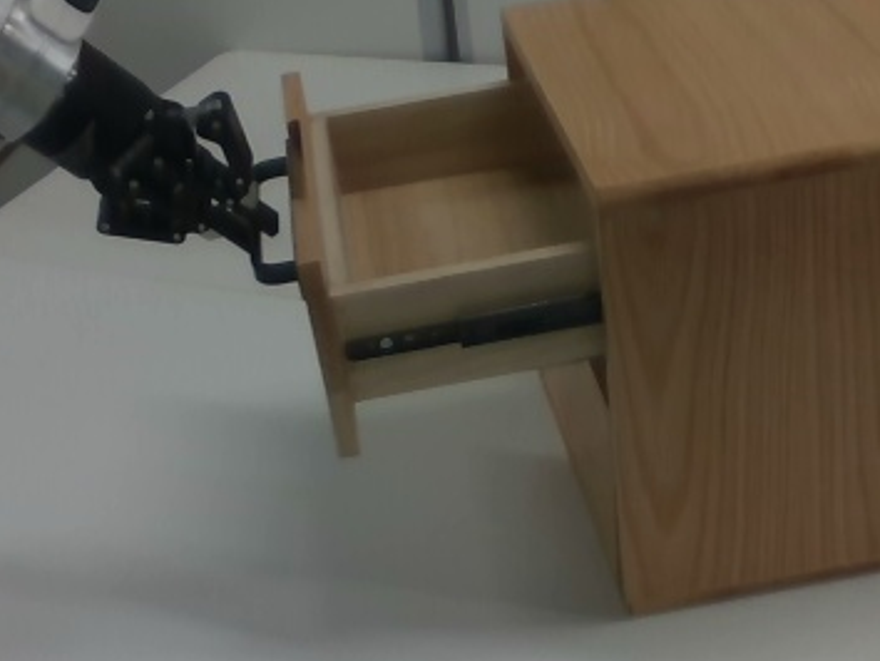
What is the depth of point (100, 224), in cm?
100.3
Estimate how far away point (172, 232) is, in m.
1.012
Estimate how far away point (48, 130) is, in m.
0.917
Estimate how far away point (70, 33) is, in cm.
89.7
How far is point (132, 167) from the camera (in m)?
0.970
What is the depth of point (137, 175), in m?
0.972
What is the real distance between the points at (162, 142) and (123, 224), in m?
0.075
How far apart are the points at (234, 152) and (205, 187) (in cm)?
3.2
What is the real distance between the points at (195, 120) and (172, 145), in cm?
2.2
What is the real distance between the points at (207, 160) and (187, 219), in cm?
4.3
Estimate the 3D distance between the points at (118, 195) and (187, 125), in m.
0.072
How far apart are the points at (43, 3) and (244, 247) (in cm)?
21.7
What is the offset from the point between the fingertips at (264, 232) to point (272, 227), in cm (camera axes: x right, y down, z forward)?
0.6, -0.2, -1.4
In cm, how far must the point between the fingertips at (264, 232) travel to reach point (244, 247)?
1.8
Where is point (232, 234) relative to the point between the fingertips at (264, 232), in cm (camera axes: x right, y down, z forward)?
-2.0, 0.3, -1.6
